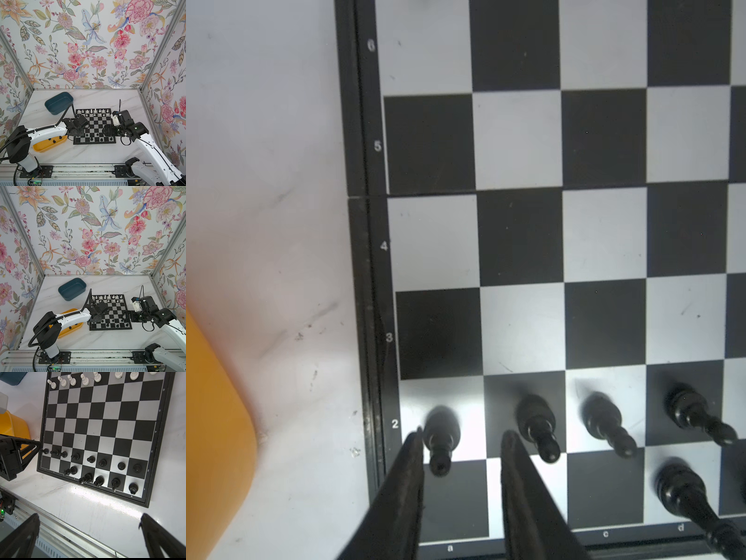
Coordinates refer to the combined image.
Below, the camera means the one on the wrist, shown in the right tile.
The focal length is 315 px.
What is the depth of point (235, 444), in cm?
12.9
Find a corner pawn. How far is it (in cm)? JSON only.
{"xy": [441, 429], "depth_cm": 13.1}
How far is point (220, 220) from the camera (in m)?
0.144
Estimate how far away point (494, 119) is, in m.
0.127
